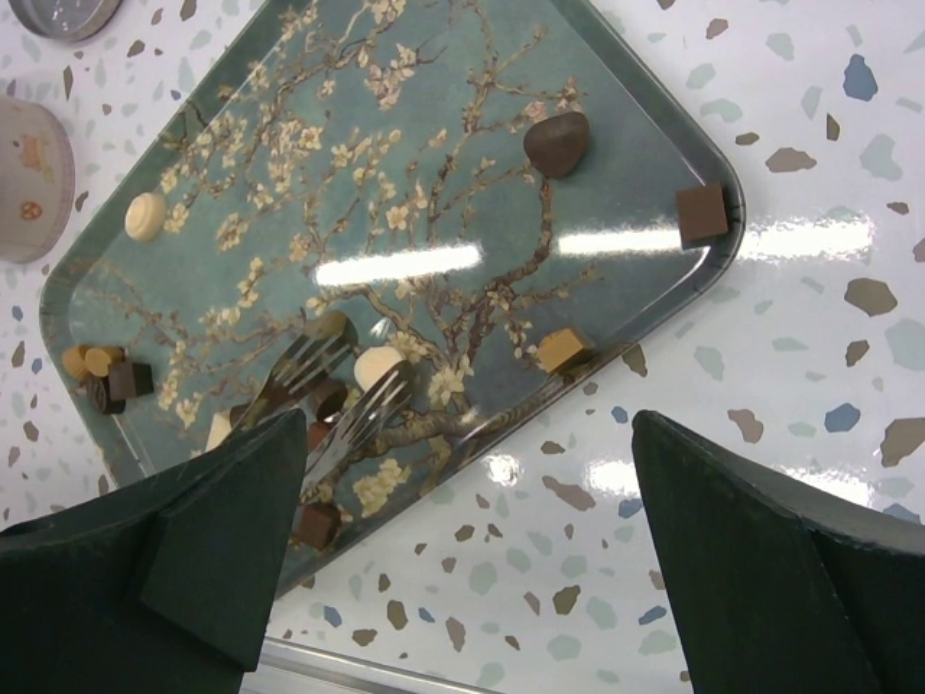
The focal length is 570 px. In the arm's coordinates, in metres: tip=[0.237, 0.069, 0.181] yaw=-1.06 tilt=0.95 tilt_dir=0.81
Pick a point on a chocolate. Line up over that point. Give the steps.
Chocolate: at (557, 143)
Where the gripper would land: (593, 393)
Offset right in the image ≈ -0.010 m
Offset up in the image ≈ 0.124 m
Image right, in the arm's axes = (cos(yaw), sin(yaw)) = (cos(-1.06), sin(-1.06)) = (0.489, -0.872)
Image up, in the arm's axes = (-sin(yaw), cos(yaw)) = (0.872, 0.489)
Move = offset right × image right + offset up × image up = -0.010 × (0.489, -0.872) + 0.124 × (0.872, 0.489) = (0.103, 0.069) m
Goal = tip + move = (0.237, 0.069) + (0.103, 0.069) = (0.340, 0.138) m
Distance to move = √(0.103² + 0.069²) = 0.124 m
Lined up already (within 0.02 m)? 0.124 ≥ 0.02, so no
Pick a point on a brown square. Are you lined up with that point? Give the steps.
Brown square: at (701, 208)
Where the gripper would land: (593, 393)
Offset right in the image ≈ 0.056 m
Offset up in the image ≈ 0.088 m
Image right, in the arm's axes = (cos(yaw), sin(yaw)) = (cos(-1.06), sin(-1.06)) = (0.489, -0.872)
Image up, in the arm's axes = (-sin(yaw), cos(yaw)) = (0.872, 0.489)
Move = offset right × image right + offset up × image up = 0.056 × (0.489, -0.872) + 0.088 × (0.872, 0.489) = (0.104, -0.006) m
Goal = tip + move = (0.237, 0.069) + (0.104, -0.006) = (0.341, 0.063) m
Distance to move = √(0.104² + (-0.006)²) = 0.104 m
Lined up (within 0.02 m)? 0.104 ≥ 0.02, so no
